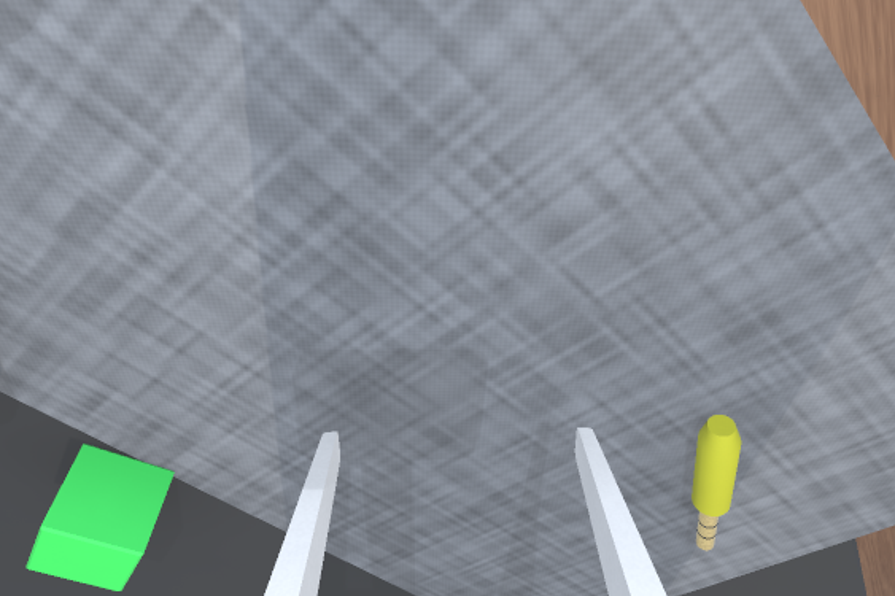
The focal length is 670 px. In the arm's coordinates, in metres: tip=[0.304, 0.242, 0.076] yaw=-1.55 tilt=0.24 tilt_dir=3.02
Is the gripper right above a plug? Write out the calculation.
Plug: at (714, 476)
Where the gripper would land: (458, 342)
Error right in the picture ≈ 0.081 m
Error up in the picture ≈ -0.047 m
Picture right, in the arm's axes = (cos(yaw), sin(yaw)) = (cos(-1.55), sin(-1.55)) = (0.021, -1.000)
Picture up, in the arm's axes = (-sin(yaw), cos(yaw)) = (1.000, 0.021)
Move = error right * picture right + error up * picture up = 0.081 * (0.021, -1.000) + (-0.047) * (1.000, 0.021) = (-0.045, -0.082) m
Goal = tip + move = (0.304, 0.242) + (-0.045, -0.082) = (0.259, 0.160) m
Length of the move = sqrt((-0.045)^2 + (-0.082)^2) = 0.094 m
Lined up (within 0.02 m)? 0.094 >= 0.02, so no
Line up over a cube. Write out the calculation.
Cube: at (100, 518)
Where the gripper would land: (458, 342)
Error right in the picture ≈ -0.114 m
Error up in the picture ≈ -0.058 m
Picture right, in the arm's axes = (cos(yaw), sin(yaw)) = (cos(-1.55), sin(-1.55)) = (0.021, -1.000)
Picture up, in the arm's axes = (-sin(yaw), cos(yaw)) = (1.000, 0.021)
Move = error right * picture right + error up * picture up = -0.114 * (0.021, -1.000) + (-0.058) * (1.000, 0.021) = (-0.060, 0.113) m
Goal = tip + move = (0.304, 0.242) + (-0.060, 0.113) = (0.244, 0.355) m
Length of the move = sqrt((-0.060)^2 + 0.113^2) = 0.128 m
Lined up before the move (within 0.02 m)? 0.128 >= 0.02, so no
